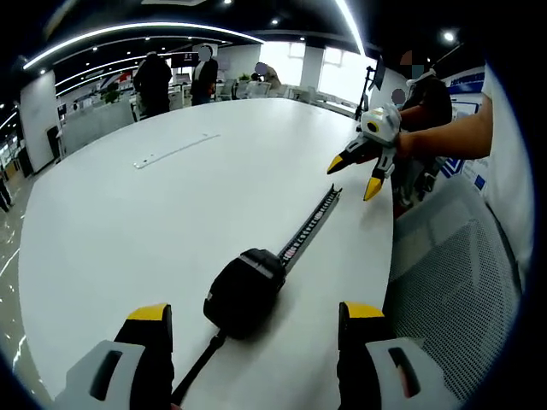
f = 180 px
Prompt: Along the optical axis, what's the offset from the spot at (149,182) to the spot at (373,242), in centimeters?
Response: -4.8 cm.

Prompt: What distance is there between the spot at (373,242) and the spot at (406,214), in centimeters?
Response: 15.0 cm.

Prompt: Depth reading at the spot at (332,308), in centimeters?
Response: 19.7 cm.

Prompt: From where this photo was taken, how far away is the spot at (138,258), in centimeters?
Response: 21.0 cm.

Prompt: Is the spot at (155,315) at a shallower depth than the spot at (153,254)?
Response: Yes.

